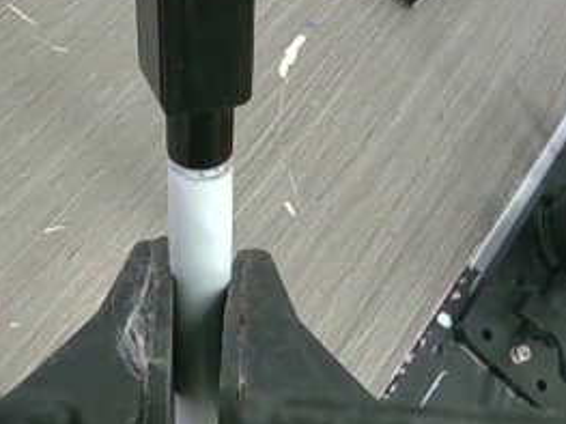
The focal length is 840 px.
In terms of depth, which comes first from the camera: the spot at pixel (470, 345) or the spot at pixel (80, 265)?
the spot at pixel (80, 265)
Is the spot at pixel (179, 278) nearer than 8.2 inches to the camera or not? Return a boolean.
true
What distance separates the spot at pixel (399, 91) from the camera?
19.7 inches
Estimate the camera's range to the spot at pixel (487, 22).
21.5 inches
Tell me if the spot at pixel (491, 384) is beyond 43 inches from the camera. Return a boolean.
false
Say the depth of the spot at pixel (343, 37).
19.5 inches
